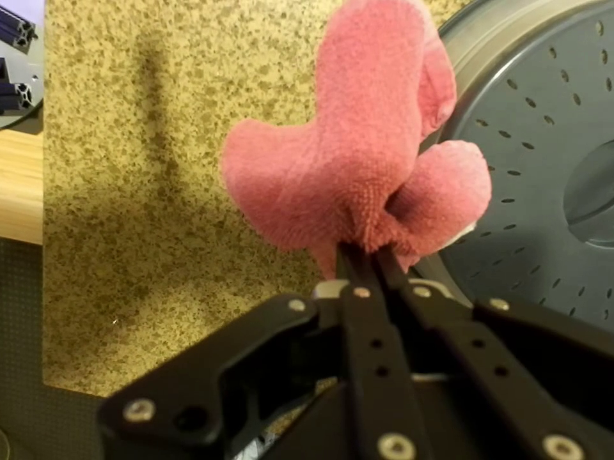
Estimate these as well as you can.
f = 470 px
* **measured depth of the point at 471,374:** 9.1 centimeters.
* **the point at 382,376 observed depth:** 8.9 centimeters.
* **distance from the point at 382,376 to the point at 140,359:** 39.1 centimeters.
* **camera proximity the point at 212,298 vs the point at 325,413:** The point at 325,413.
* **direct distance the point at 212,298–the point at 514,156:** 26.1 centimeters.
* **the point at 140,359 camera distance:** 42.9 centimeters.
